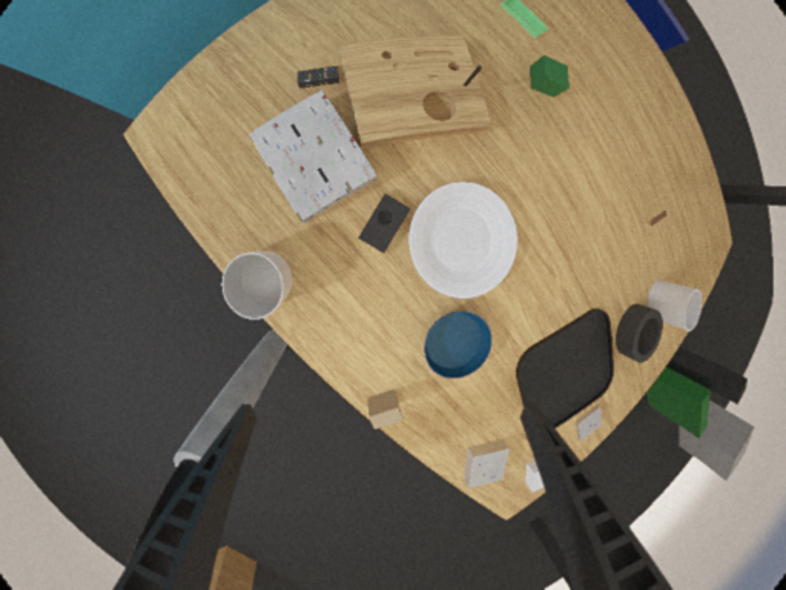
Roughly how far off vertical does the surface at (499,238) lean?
roughly 62 deg
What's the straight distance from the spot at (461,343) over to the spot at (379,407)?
roughly 5.6 inches
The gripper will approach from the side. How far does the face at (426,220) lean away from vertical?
roughly 63 deg
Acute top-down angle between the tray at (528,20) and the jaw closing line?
roughly 45 deg
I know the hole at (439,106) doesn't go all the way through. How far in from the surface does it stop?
roughly 1.1 inches
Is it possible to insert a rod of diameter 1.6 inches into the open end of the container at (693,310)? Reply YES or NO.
YES
